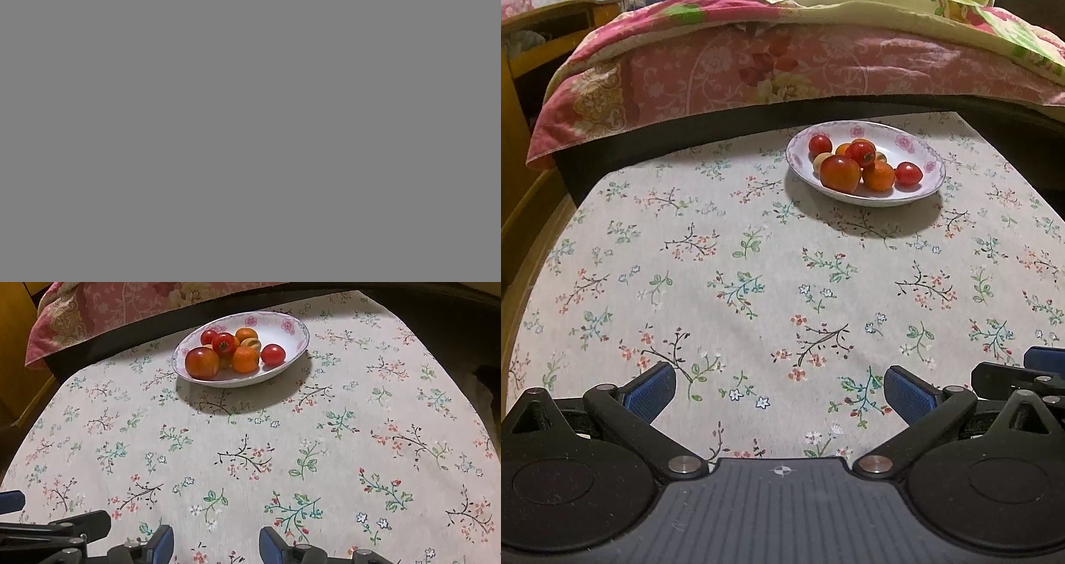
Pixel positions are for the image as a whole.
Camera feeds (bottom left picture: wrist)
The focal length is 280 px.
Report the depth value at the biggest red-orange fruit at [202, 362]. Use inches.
Around 12.1 inches.
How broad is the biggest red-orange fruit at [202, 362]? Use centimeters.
Maybe 4.2 centimeters.
